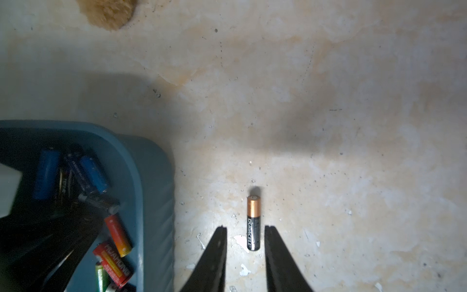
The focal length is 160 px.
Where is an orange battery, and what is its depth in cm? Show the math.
Pixel: (112, 221)
Opposite edges: (110, 215), (126, 254)
Span in the image = sqrt((126 - 110)**2 + (254 - 215)**2) = 42 px
True span ~ 4.2 cm
Distance from the camera = focal length * true span / span in the image = 160 * 4.2 / 42 = 16.0 cm
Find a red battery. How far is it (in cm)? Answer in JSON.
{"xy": [106, 253], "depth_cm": 17.3}
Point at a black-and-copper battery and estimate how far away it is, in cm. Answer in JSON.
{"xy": [253, 200], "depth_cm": 16.0}
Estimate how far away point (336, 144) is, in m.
0.163
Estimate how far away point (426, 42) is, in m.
0.153
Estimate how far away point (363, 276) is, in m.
0.164
